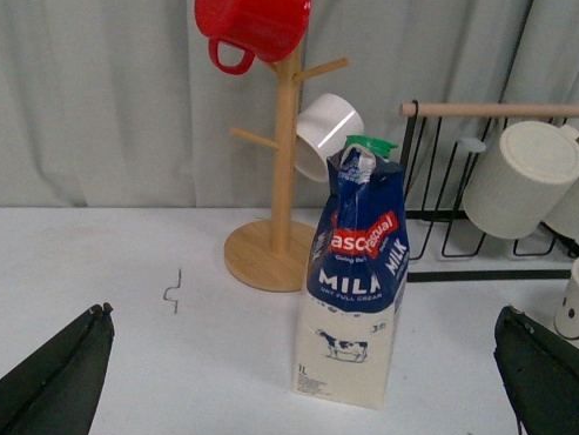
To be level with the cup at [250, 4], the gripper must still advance three hundred one millimetres.
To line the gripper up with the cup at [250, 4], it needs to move nine millimetres to the left.
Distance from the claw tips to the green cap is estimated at two hundred twenty-four millimetres.
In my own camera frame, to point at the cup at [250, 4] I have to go up.
